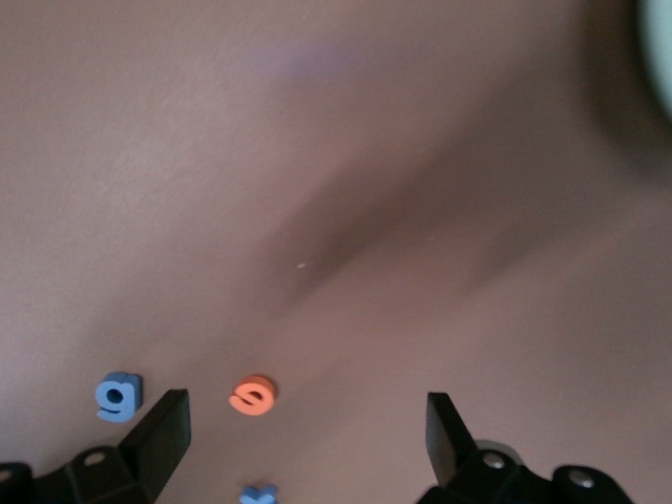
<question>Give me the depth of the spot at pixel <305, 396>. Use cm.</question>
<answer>~26.4 centimeters.</answer>
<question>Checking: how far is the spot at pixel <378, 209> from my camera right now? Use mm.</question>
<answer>~218 millimeters.</answer>
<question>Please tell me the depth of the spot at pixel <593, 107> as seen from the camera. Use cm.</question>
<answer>~20.0 centimeters.</answer>
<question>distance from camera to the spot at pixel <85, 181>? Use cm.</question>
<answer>~20.9 centimeters.</answer>
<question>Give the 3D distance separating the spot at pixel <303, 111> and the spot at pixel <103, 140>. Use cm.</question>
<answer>~10.1 centimeters.</answer>
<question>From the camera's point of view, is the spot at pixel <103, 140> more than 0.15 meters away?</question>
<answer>Yes.</answer>
